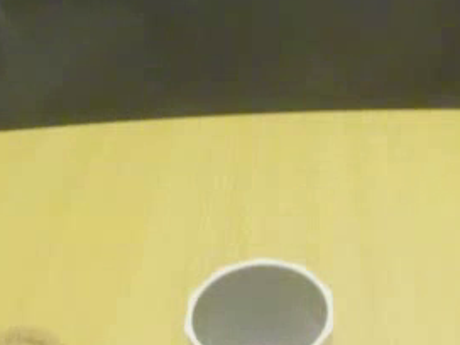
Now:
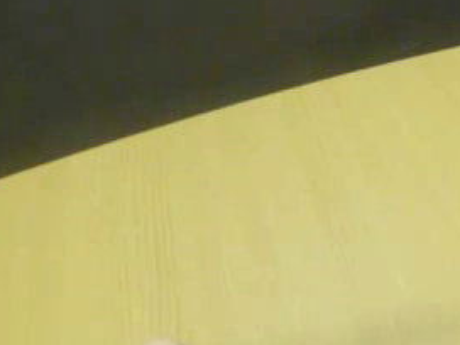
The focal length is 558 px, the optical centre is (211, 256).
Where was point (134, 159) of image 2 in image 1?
[228, 131]
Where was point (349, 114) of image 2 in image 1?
[389, 133]
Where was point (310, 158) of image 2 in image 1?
[352, 152]
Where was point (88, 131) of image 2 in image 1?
[196, 111]
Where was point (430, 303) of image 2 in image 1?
[405, 245]
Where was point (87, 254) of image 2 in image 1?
[178, 179]
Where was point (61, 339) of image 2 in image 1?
[145, 223]
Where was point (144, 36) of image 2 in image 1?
[261, 50]
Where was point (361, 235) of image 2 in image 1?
[371, 201]
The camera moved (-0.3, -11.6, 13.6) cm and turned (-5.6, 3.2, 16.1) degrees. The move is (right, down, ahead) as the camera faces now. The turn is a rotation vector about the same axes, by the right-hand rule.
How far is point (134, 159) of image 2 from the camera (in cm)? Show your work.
Same point in image 1: (228, 131)
Lens distortion: too large to triangulate
Estimated depth ~ 42.7 cm
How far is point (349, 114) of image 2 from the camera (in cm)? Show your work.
Same point in image 1: (389, 133)
Lens distortion: too large to triangulate
Estimated depth ~ 39.2 cm
